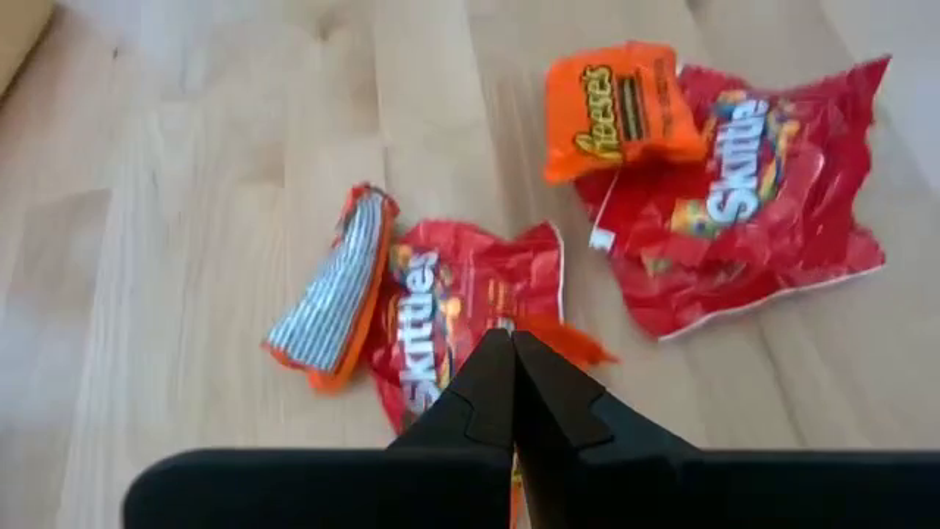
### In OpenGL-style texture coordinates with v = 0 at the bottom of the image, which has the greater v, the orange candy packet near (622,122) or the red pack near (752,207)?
The orange candy packet

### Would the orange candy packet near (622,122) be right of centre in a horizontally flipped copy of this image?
No

